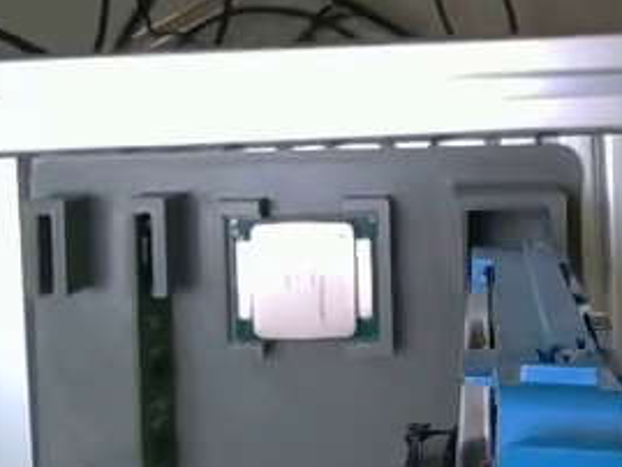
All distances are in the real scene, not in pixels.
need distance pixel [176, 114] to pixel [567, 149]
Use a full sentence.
As the crow flies, pixel [176, 114] to pixel [567, 149] is 15.0 cm.
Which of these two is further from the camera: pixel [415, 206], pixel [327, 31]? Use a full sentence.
Checking pixel [415, 206] against pixel [327, 31], the farther from the camera turns out to be pixel [327, 31].
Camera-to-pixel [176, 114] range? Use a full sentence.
The z-distance from the camera to pixel [176, 114] is 35.8 cm.
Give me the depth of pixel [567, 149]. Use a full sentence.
In this image, the depth of pixel [567, 149] is roughly 33.2 cm.
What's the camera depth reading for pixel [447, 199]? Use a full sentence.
In camera coordinates, pixel [447, 199] has a depth of 33.8 cm.
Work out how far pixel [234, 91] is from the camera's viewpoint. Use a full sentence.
Looking through the camera, pixel [234, 91] is about 35.4 cm away.
